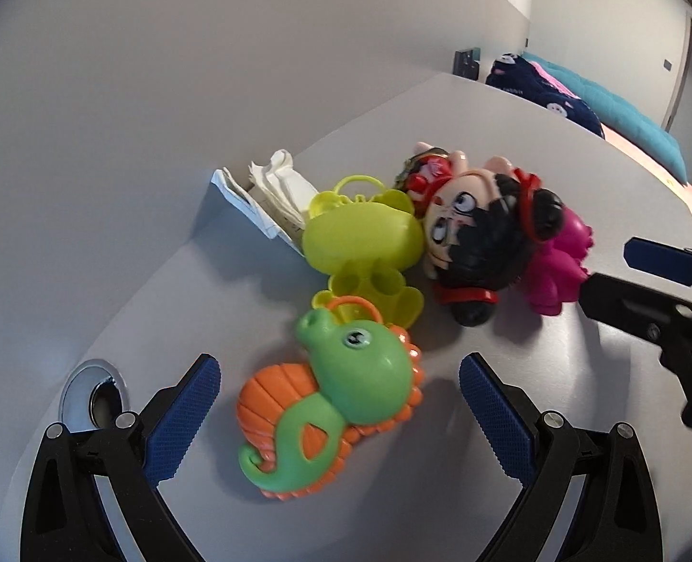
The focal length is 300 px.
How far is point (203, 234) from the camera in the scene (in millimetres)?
179

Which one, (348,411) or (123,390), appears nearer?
(348,411)

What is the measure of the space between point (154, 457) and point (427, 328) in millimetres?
122

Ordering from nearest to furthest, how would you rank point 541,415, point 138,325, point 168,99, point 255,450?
point 541,415, point 255,450, point 168,99, point 138,325

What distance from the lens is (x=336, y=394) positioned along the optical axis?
0.094 meters

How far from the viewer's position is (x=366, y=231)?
0.435ft

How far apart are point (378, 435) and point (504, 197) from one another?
0.358 feet

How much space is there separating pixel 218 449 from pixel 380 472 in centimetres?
7.0

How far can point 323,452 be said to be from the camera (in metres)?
0.086

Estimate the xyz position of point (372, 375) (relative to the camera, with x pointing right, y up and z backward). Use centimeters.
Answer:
(0.9, -3.1, -9.4)

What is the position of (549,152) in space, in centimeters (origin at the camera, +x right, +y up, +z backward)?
(22.1, 13.9, -24.1)

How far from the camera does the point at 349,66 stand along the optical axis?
213 millimetres

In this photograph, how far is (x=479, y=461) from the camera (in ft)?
0.322

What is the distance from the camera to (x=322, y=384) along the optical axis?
0.317 feet

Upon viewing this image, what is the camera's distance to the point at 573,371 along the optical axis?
0.378 feet

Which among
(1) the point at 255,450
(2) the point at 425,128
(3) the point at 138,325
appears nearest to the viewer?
(1) the point at 255,450

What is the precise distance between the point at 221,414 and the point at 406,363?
0.084 metres

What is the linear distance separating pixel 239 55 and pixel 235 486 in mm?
226

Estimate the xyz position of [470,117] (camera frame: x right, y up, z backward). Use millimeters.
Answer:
(142, 184, -275)

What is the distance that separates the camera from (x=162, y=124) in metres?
0.118

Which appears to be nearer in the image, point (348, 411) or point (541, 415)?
point (541, 415)

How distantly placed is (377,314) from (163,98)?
15.3 centimetres

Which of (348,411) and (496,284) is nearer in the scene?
(348,411)
